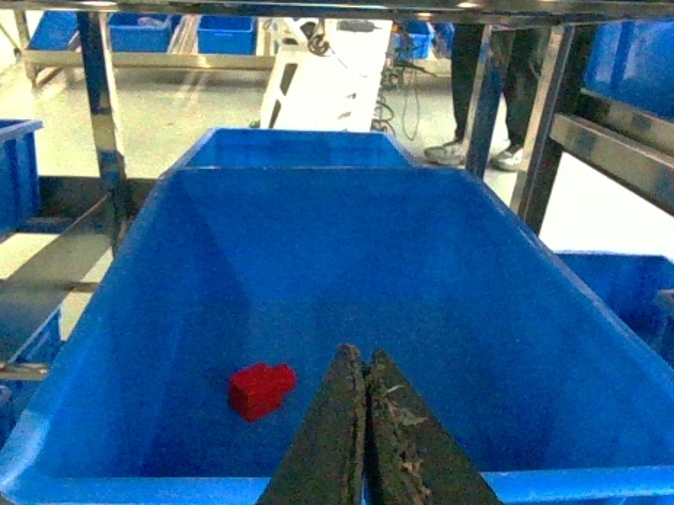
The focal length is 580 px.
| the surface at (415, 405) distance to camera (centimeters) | 8.6 |
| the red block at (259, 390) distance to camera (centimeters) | 49.7 |
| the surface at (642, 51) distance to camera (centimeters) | 88.1 |
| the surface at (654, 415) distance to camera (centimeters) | 31.3 |
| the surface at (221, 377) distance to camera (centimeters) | 55.1 |
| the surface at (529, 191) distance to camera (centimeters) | 105.7 |
